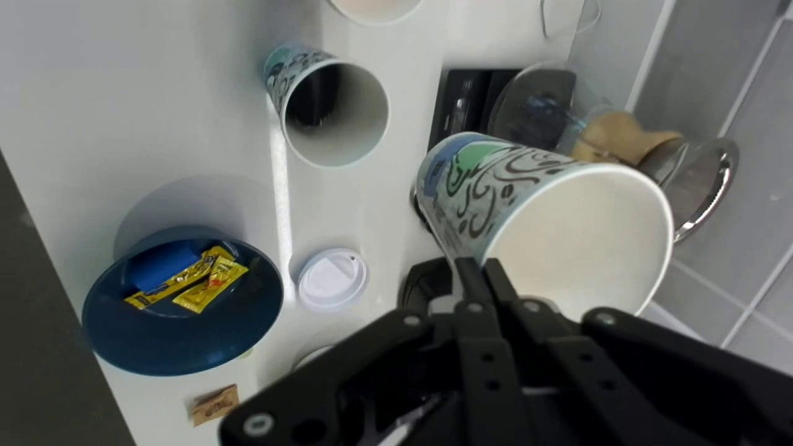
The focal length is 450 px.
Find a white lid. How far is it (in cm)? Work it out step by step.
Location: (332, 278)
Edge pixels: (299, 297), (362, 260)
Apparent size = √((362 - 299)² + (297 - 260)²) = 73 px
Real size ≈ 9.2 cm
Distance from the camera = focal length · real size / apparent size = 450 · 9.2 / 73 = 56.7 cm
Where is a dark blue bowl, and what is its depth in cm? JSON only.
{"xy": [179, 347], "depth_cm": 47.7}
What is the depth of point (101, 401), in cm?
160.8
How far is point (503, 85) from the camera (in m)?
0.53
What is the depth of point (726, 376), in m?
0.10
